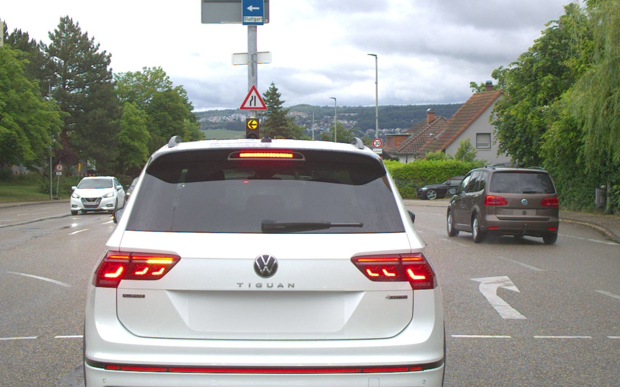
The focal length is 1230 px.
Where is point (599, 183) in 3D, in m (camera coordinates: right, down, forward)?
(9.93, -0.35, 42.21)

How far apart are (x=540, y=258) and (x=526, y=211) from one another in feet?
9.94

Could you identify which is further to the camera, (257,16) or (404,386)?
(257,16)

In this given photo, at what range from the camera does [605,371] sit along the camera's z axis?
375 inches

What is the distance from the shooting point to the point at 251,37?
3556 cm

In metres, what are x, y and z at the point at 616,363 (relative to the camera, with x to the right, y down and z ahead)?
(2.46, 1.35, 9.85)

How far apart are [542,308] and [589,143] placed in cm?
2861

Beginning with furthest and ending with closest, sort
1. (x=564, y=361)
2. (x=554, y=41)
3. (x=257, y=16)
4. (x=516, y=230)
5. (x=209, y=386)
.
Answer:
1. (x=554, y=41)
2. (x=257, y=16)
3. (x=516, y=230)
4. (x=564, y=361)
5. (x=209, y=386)

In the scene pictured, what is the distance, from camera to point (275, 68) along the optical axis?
35617mm

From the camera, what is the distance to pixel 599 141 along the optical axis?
34.3 meters

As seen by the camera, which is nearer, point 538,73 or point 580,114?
point 580,114

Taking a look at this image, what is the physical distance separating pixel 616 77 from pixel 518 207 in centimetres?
1032

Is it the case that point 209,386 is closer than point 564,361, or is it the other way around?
point 209,386

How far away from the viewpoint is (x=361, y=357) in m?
5.57

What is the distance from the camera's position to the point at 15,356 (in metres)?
9.98

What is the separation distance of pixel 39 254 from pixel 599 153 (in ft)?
59.6

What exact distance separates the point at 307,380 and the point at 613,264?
51.9 feet

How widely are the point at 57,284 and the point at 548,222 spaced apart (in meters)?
11.5

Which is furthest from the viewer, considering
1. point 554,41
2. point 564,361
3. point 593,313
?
point 554,41

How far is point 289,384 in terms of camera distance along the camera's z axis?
552 cm

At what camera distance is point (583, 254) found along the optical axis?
882 inches

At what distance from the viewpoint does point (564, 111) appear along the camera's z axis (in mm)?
42923

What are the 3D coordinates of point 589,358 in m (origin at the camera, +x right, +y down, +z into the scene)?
(2.30, 1.35, 10.13)
